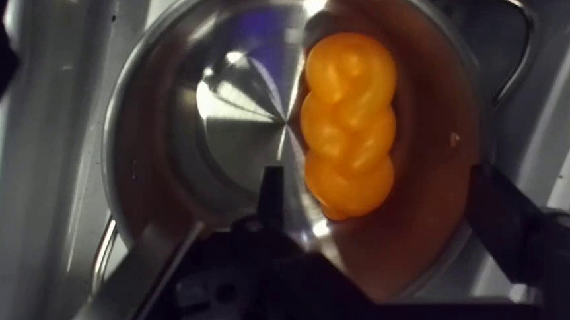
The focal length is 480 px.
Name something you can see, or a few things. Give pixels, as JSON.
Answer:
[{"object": "silver pot", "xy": [228, 145]}]

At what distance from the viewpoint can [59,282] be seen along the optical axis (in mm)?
195

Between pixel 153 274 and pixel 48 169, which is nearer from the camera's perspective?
pixel 153 274

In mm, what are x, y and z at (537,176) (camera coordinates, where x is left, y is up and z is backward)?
(-82, -5, -155)

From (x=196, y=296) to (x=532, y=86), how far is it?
0.398 ft

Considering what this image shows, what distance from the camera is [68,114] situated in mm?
167

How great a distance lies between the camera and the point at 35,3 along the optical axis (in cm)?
13.4

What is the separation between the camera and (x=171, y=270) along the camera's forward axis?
0.326 feet

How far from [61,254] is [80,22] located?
9.0cm

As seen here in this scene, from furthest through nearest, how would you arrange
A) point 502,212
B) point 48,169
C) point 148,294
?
1. point 48,169
2. point 502,212
3. point 148,294

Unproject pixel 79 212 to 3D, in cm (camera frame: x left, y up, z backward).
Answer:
(7.7, -2.0, -18.7)

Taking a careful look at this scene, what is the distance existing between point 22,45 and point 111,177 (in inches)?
1.74

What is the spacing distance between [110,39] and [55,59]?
27mm

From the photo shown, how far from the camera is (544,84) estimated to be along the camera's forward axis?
149 millimetres

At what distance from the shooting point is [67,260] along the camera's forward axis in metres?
0.192

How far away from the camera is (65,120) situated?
16.7cm

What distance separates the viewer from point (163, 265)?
0.328ft

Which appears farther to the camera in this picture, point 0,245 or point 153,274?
point 0,245
